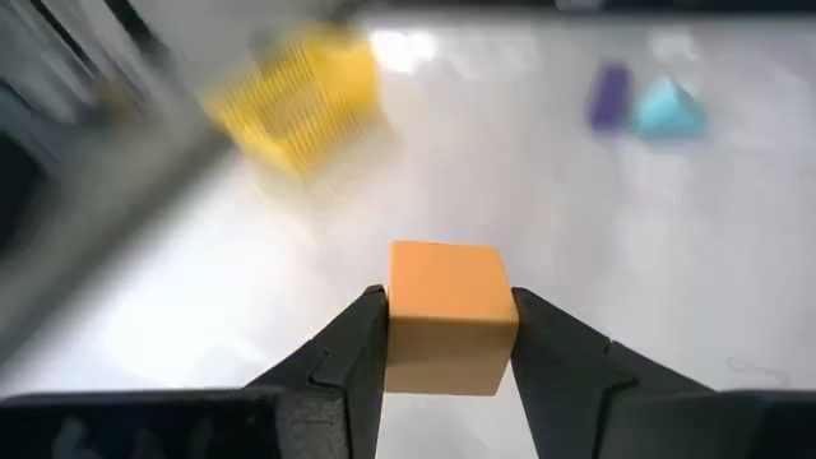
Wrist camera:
How wide do my fingers need to spread to hold the cube near 449,316, in centimetres?
Answer: 2.9 cm.
